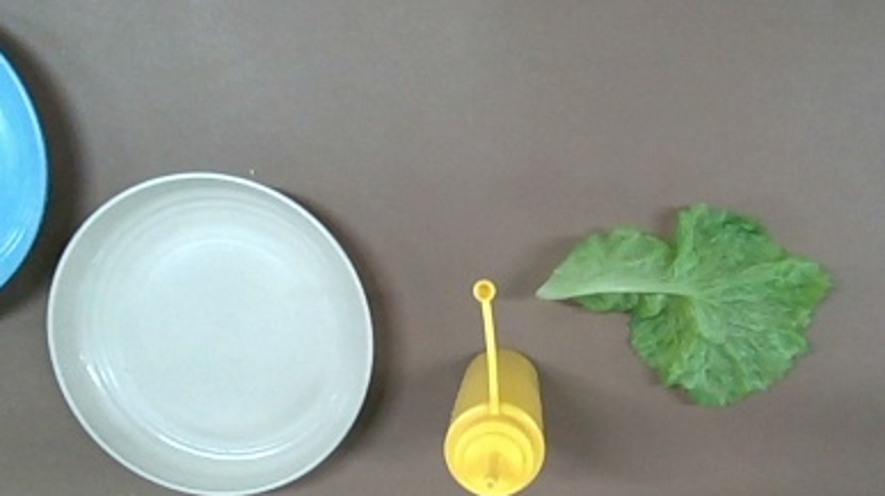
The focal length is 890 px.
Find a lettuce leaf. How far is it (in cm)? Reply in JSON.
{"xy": [719, 302], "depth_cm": 53.1}
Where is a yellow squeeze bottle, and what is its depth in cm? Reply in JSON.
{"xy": [495, 433], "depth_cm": 41.1}
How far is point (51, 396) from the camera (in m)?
0.565
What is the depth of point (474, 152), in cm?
53.4
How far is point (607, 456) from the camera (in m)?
0.569
